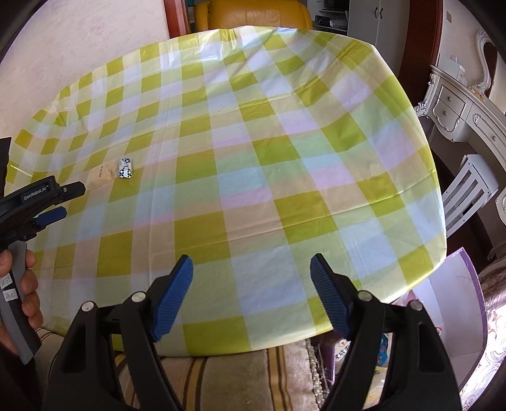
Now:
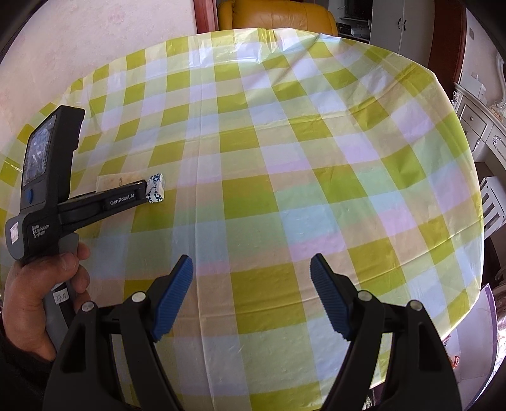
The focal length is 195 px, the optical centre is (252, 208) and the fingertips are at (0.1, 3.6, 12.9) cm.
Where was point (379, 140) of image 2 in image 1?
[320, 112]
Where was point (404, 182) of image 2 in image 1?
[343, 145]
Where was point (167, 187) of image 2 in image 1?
[135, 167]
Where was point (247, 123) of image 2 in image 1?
[204, 112]
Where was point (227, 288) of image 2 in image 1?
[170, 232]
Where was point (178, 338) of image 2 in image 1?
[133, 275]
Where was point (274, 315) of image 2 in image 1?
[204, 251]
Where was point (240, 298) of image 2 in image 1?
[180, 239]
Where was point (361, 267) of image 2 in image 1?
[286, 214]
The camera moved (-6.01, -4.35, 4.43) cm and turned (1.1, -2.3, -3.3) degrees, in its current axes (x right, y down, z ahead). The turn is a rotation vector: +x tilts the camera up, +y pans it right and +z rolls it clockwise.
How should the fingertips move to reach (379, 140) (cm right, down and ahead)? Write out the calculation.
In image 1: (320, 112)
Lens distortion: too large to triangulate
Estimated depth ≈ 24.0 cm
Right of the camera ≈ 19.6 cm
Down from the camera ≈ -10.5 cm
From the fingertips = (right, down, depth) - fingertips = (19.6, -10.5, 24.0) - (0.1, 3.6, 12.9) = (19.5, -14.1, 11.1) cm
Between the fingers? no
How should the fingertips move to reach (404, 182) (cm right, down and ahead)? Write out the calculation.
In image 1: (343, 145)
Lens distortion: too large to triangulate
Estimated depth ≈ 20.9 cm
Right of the camera ≈ 21.2 cm
Down from the camera ≈ -3.6 cm
From the fingertips = (right, down, depth) - fingertips = (21.2, -3.6, 20.9) - (0.1, 3.6, 12.9) = (21.1, -7.2, 8.0) cm
Between the fingers? no
